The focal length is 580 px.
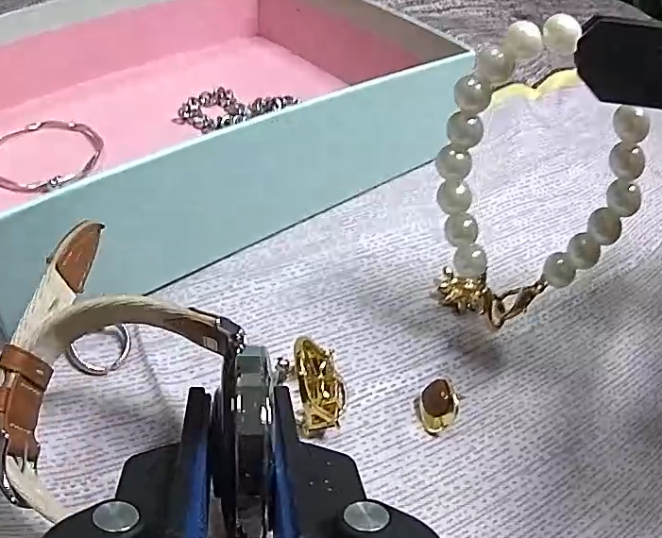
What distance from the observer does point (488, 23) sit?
0.391 meters

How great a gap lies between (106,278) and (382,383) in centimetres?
8.4

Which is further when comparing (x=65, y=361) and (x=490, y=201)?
(x=490, y=201)

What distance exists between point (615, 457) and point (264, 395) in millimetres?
114

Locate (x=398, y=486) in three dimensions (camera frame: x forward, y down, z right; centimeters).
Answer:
(13.9, 5.5, 1.8)

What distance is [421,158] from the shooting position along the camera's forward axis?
9.33 inches

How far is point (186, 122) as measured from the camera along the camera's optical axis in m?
0.247

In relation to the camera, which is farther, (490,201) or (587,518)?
(490,201)

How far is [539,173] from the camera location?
24.7 centimetres

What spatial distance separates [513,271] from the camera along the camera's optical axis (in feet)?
0.662

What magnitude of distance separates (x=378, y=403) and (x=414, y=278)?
0.050 m

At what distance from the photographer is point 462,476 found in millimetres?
144

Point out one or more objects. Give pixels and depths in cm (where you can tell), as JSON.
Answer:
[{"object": "wristwatch", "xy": [251, 428], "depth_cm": 9.4}, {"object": "dark chain bracelet", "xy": [232, 112]}, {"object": "silver ring", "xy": [100, 353]}, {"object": "silver bangle", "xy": [43, 159]}, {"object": "brown stone", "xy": [437, 405], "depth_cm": 15.3}, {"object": "gold brooch", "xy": [319, 386], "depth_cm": 15.4}]

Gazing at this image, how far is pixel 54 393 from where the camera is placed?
5.51 inches

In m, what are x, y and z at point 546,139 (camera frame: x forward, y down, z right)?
(0.266, -0.062, 0.107)

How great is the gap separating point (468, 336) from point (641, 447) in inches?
2.64

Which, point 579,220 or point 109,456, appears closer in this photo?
point 109,456

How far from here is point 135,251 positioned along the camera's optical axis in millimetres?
158
